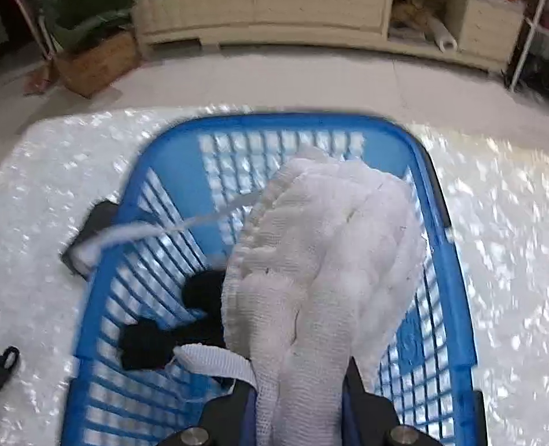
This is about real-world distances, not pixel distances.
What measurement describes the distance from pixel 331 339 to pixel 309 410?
0.02 meters

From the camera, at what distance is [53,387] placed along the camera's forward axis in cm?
25.7

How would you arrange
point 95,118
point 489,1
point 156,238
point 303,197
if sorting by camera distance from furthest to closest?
point 489,1 > point 95,118 > point 156,238 > point 303,197

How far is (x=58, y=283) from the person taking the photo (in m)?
0.33

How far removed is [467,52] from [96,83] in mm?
1655

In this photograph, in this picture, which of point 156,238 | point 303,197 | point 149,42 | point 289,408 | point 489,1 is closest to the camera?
point 289,408

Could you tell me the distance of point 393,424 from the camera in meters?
0.07

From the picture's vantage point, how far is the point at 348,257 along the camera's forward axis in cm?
11.8

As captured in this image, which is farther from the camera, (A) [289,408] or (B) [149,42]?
(B) [149,42]

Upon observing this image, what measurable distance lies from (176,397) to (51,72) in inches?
80.13

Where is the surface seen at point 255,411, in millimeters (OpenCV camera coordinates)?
(-7, 57, 98)

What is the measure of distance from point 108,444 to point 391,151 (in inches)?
9.36

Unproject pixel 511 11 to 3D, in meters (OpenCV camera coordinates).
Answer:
(0.965, -0.961, 1.067)

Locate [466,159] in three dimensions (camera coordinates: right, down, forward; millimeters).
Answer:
(235, -87, 391)

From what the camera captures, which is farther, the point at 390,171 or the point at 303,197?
the point at 390,171

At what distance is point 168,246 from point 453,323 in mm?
178

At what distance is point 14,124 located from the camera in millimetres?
1438

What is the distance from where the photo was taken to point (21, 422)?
234 mm

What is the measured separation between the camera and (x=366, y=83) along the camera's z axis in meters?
1.28

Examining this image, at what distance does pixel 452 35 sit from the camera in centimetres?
133.0

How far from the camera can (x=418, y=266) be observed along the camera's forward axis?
0.14m

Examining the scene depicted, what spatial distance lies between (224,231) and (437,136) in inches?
11.95

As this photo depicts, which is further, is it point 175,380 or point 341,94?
point 341,94
